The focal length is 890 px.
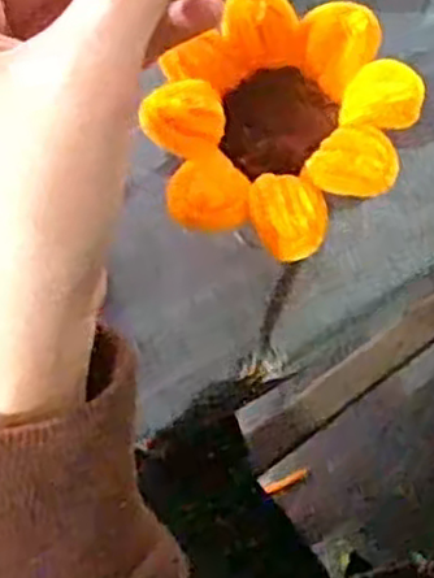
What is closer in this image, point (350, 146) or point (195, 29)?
point (195, 29)

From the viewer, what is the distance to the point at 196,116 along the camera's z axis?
27.5 cm

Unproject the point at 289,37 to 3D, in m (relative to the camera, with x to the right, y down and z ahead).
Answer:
(0.024, -0.083, 0.287)

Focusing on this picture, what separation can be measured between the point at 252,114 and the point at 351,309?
7.2 centimetres

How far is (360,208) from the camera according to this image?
0.30m

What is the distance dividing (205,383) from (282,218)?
0.186 feet

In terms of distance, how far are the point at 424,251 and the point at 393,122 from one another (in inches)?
1.78

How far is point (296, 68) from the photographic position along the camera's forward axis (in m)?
0.29

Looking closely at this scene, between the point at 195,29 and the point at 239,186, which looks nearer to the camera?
the point at 195,29

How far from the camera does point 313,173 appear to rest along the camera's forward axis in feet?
0.92

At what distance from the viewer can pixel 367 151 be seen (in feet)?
0.89

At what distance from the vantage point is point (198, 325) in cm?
29.0

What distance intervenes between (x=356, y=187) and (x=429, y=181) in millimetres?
38

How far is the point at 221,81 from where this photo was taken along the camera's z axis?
28.6 cm

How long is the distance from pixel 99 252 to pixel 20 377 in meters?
0.03

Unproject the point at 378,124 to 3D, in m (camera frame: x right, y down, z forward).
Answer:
(0.051, -0.052, 0.275)

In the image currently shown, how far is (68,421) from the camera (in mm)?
211

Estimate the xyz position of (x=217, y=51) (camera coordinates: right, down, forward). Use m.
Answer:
(0.000, -0.077, 0.283)

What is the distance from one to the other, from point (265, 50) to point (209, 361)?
10.2 cm

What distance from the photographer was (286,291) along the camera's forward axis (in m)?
0.29
